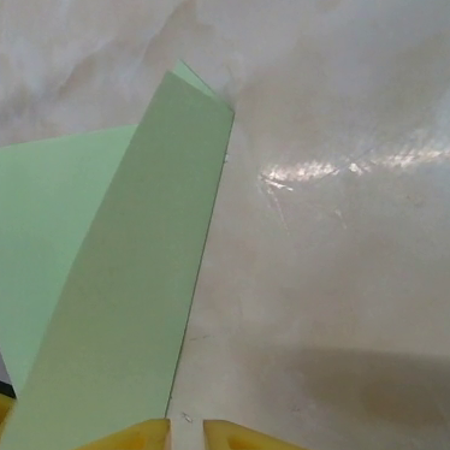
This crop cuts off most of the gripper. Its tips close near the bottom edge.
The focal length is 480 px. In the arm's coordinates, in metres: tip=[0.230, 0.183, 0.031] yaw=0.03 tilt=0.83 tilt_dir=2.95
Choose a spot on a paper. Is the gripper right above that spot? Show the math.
Paper: at (177, 163)
Going straight down, the gripper lands at: (258, 399)
Gap right in the image ≈ -0.015 m
Gap up in the image ≈ 0.052 m
Image right, in the arm's axes = (cos(yaw), sin(yaw)) = (cos(0.03), sin(0.03)) = (1.000, 0.030)
Image up, in the arm's axes = (-sin(yaw), cos(yaw)) = (-0.030, 1.000)
Move = gap right × image right + gap up × image up = -0.015 × (1.000, 0.030) + 0.052 × (-0.030, 1.000) = (-0.017, 0.052) m
Target = tip + move = (0.230, 0.183) + (-0.017, 0.052) = (0.213, 0.235) m
Distance to move = √((-0.017)² + 0.052²) = 0.055 m
Lined up (within 0.02 m)? 0.055 ≥ 0.02, so no
